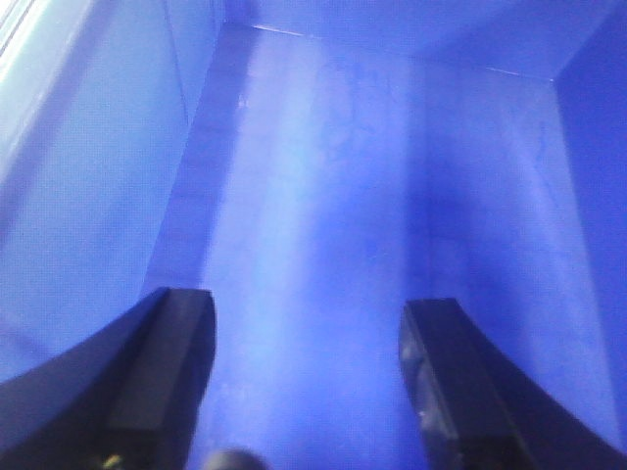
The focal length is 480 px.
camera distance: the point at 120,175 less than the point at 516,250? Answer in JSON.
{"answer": true}
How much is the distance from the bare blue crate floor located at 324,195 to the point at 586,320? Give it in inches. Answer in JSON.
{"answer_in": 7.9}
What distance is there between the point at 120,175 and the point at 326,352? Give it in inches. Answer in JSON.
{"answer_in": 6.3}
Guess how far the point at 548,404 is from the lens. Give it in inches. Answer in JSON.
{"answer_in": 3.1}
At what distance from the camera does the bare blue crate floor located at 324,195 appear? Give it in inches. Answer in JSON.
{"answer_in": 14.2}
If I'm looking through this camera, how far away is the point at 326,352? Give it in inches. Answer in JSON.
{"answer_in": 11.9}
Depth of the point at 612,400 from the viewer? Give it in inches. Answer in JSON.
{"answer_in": 12.2}
